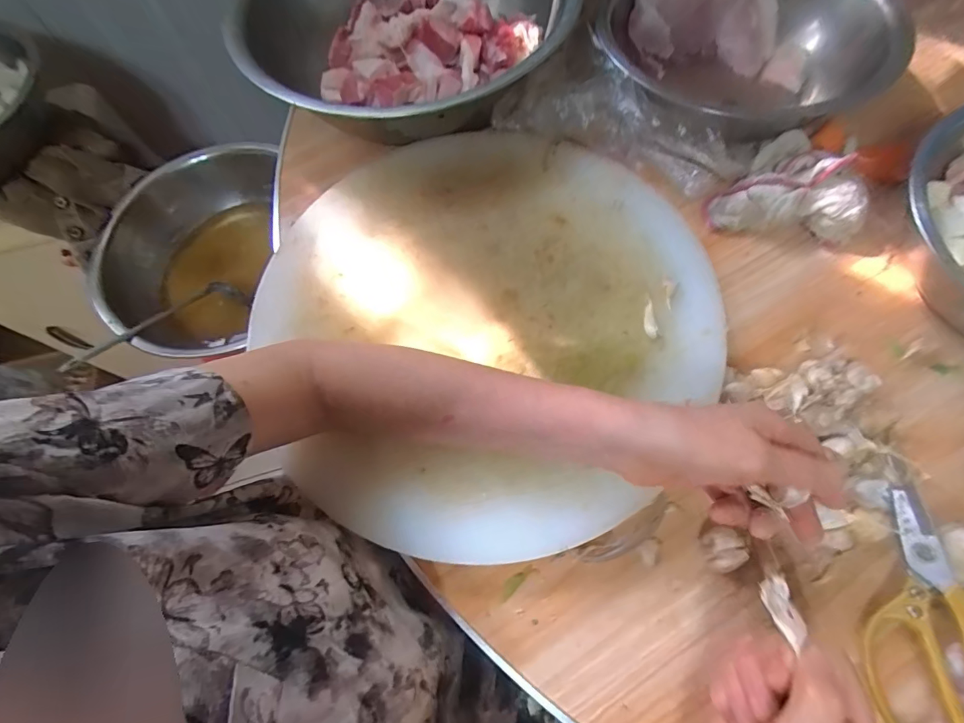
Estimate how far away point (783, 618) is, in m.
0.26
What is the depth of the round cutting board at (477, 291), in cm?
41.0
